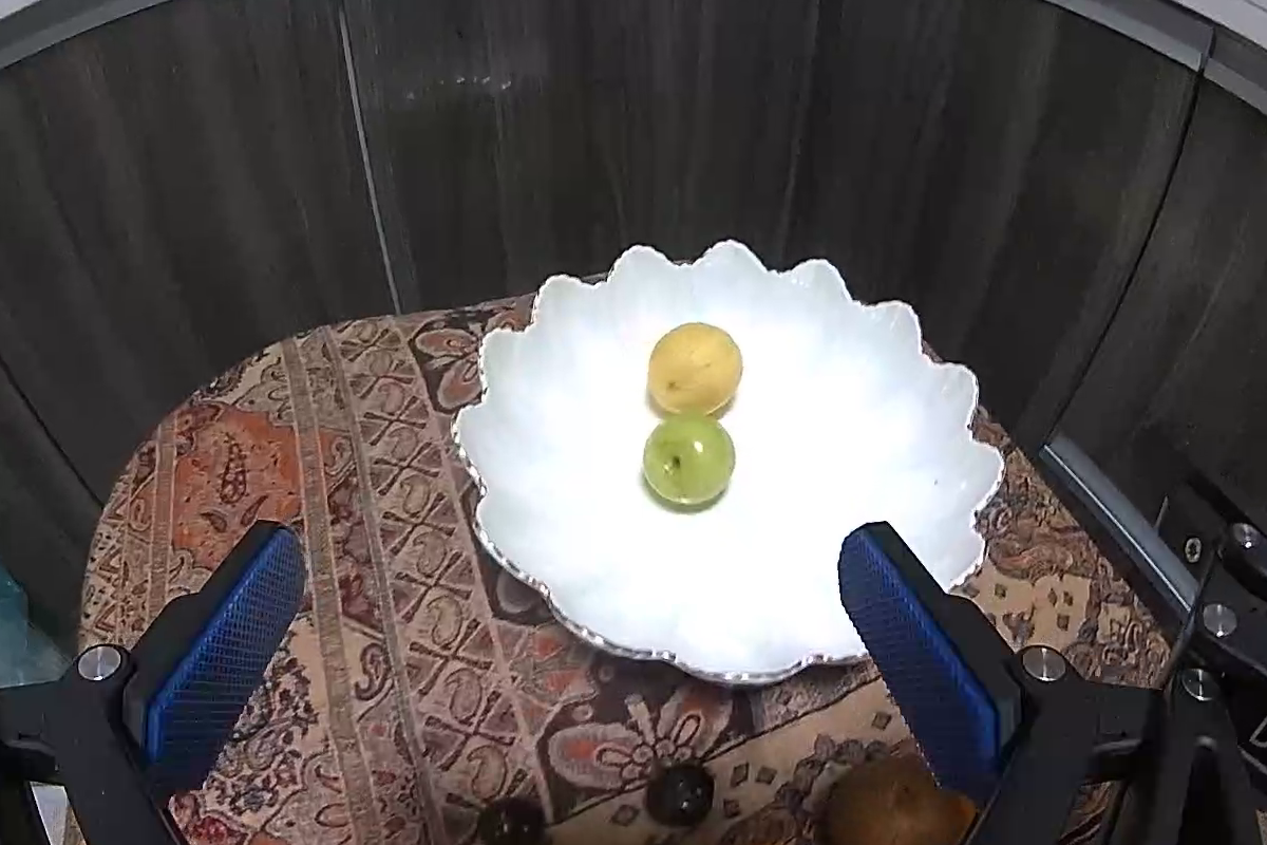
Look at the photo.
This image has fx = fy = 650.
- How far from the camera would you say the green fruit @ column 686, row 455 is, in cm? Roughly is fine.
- That's 32 centimeters.
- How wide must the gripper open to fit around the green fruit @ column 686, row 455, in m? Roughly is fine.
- About 0.05 meters across.
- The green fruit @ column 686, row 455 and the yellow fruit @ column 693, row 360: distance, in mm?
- My estimate is 63 millimeters.
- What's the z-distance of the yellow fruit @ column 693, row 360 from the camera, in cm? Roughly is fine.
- Looks like 36 centimeters.
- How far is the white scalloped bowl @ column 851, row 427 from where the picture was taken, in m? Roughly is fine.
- That's 0.37 meters.
